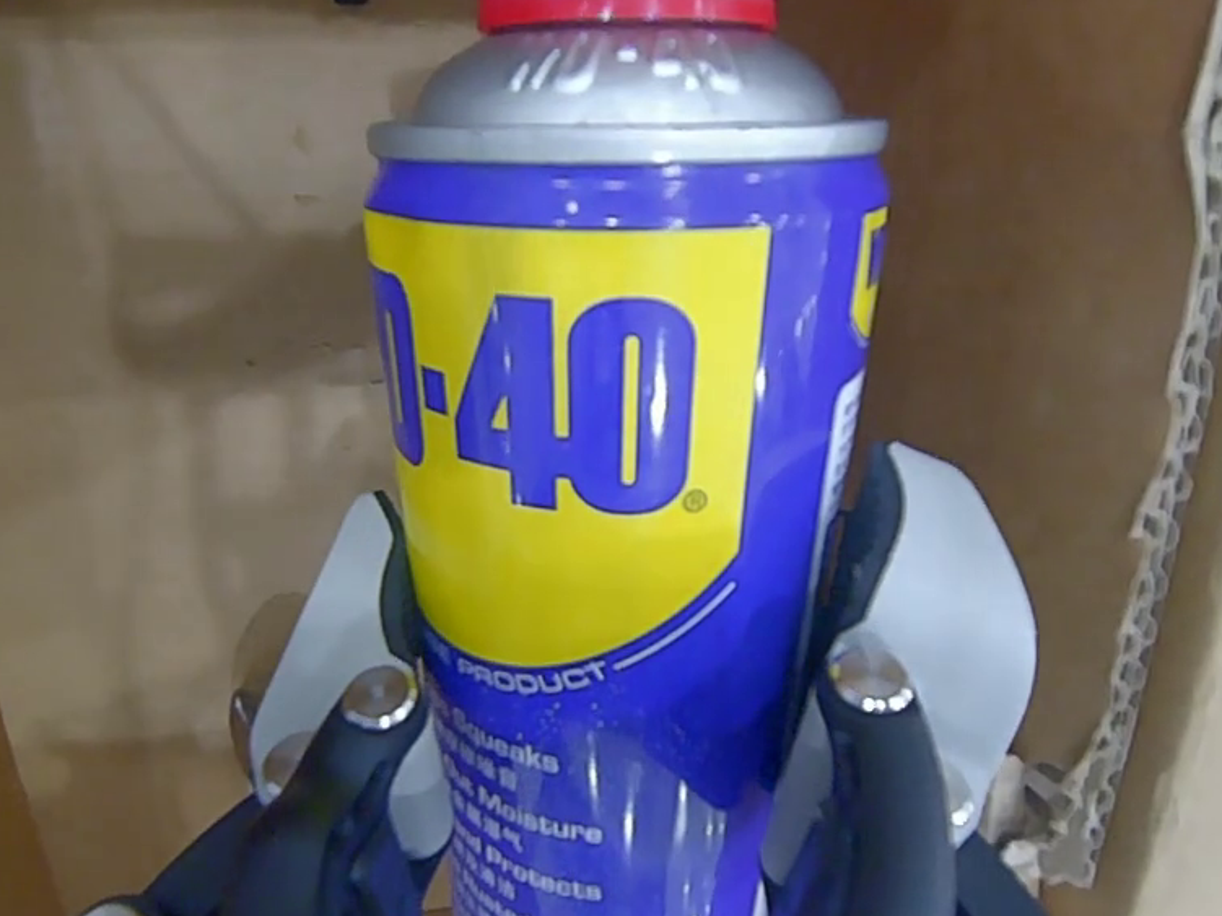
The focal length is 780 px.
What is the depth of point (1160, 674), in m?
0.094
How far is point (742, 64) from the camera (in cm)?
7.5
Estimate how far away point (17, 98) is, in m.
0.177
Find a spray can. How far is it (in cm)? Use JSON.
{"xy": [627, 218], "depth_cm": 7.0}
